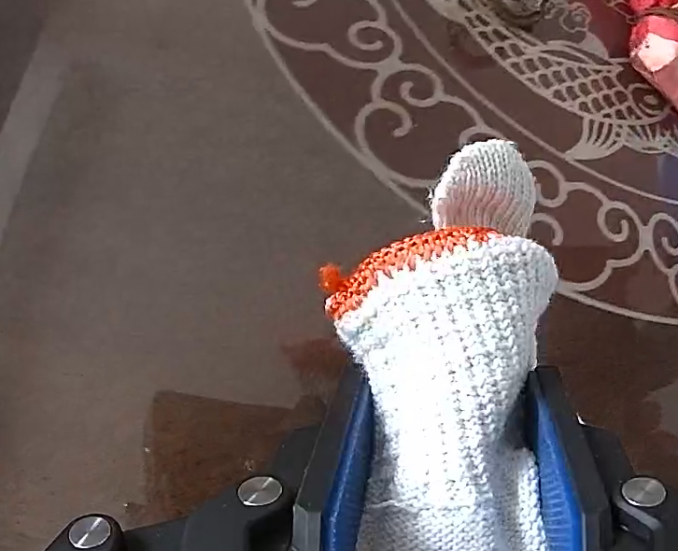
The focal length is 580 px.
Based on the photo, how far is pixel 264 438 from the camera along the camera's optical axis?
5.93 inches

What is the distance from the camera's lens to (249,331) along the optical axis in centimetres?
15.8

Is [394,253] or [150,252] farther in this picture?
[150,252]

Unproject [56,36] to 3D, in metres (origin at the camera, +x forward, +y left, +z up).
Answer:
(0.170, 0.101, 0.079)

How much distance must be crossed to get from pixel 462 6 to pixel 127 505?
210 mm

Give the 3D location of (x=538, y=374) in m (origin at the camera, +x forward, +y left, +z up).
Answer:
(0.107, -0.038, -0.020)

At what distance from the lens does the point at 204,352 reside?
15.4 cm

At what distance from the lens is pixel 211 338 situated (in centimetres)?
15.6

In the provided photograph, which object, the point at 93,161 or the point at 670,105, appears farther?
the point at 670,105

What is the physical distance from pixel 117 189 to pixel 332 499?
11.8cm

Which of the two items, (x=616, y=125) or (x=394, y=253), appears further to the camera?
(x=616, y=125)

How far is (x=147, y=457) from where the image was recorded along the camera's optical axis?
143mm

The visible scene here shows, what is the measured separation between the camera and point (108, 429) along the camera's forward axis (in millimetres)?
143

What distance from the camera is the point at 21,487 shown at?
0.133m

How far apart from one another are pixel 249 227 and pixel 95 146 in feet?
0.183

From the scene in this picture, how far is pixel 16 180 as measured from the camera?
15.6 centimetres

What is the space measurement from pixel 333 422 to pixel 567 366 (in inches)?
4.18

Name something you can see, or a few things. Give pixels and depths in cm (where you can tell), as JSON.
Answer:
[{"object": "brown glass table", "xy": [105, 187]}, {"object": "white knit glove", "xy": [459, 430], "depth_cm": 9.8}, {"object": "red packet", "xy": [660, 9], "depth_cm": 19.8}]
